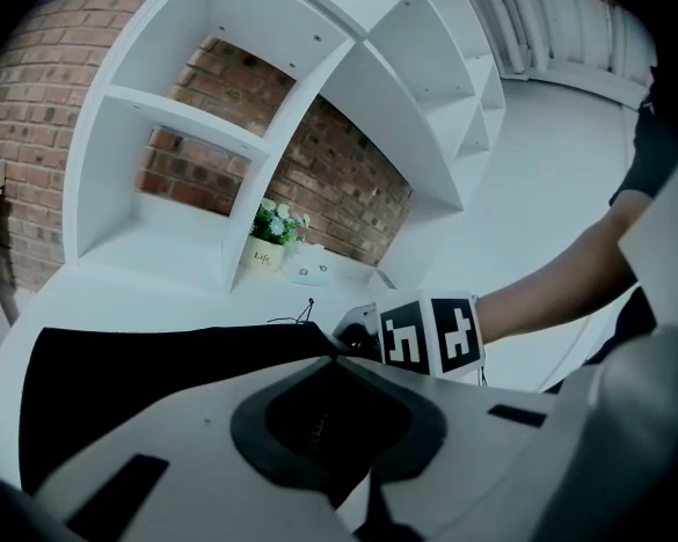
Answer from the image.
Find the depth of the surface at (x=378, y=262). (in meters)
0.994 m
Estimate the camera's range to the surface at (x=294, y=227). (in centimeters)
45.2 cm
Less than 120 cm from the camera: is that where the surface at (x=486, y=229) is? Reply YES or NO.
YES
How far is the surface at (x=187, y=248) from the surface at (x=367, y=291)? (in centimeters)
63.6 cm
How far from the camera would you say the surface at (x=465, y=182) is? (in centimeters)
62.1 cm
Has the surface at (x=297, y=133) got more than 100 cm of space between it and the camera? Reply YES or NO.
NO
